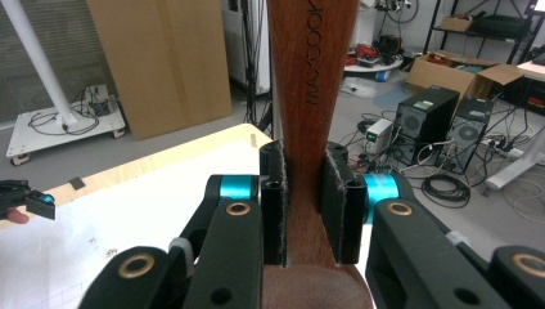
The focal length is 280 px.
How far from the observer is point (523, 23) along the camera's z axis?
2.164 metres

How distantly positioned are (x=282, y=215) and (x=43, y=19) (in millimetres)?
2534

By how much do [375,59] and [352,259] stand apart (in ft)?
10.089

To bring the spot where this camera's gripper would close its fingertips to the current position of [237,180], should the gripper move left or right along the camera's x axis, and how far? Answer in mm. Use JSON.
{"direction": "left", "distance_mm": 20}

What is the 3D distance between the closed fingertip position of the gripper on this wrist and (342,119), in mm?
2167

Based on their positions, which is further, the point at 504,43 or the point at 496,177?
the point at 504,43

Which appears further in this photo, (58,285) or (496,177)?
(496,177)

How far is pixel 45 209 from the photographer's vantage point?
0.381 m

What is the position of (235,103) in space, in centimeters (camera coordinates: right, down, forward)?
(-30.6, -42.3, 235.1)

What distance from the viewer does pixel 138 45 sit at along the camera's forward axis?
161.4cm

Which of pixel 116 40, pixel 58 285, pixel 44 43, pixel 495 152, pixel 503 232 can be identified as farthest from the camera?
pixel 44 43

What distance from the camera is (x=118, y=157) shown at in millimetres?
1753

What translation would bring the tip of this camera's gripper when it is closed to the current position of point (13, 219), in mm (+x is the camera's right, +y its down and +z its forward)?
(-357, 81, 261)

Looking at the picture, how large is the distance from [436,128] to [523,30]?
1.413 meters

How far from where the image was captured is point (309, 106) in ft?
0.256

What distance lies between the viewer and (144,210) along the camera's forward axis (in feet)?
1.713

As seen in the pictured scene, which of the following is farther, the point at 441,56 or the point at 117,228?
the point at 441,56

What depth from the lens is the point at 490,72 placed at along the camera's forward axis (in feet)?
6.885

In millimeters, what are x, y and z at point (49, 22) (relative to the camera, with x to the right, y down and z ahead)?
(-1515, -893, 1887)

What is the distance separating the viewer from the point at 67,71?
6.821ft

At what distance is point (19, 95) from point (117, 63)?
1039 millimetres

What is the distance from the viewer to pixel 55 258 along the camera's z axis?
0.440 meters

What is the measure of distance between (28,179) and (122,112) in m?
0.764

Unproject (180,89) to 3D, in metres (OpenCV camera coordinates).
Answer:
(-0.613, -0.431, 1.866)

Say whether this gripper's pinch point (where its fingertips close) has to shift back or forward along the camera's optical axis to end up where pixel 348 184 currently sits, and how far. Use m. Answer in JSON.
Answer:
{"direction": "back", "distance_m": 0.036}

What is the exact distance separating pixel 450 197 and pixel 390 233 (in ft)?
5.399

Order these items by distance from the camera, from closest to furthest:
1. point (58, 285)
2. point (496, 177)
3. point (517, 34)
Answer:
point (58, 285)
point (496, 177)
point (517, 34)
